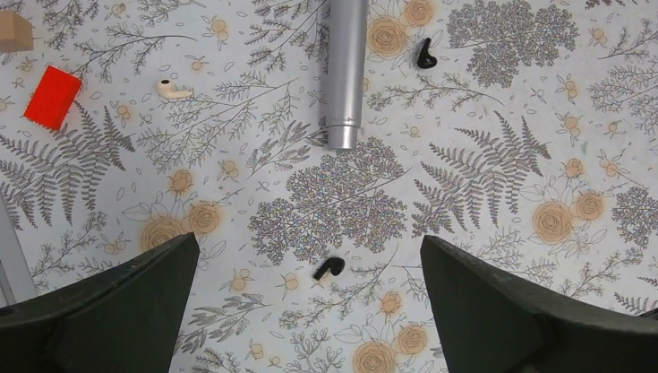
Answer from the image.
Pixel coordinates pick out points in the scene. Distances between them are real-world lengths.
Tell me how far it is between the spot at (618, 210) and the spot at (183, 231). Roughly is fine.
roughly 0.41 m

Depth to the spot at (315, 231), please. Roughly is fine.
Its depth is about 0.35 m.

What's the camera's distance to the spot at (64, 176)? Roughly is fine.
It's about 0.33 m away.

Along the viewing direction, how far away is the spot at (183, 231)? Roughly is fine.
I'd say 0.34 m.

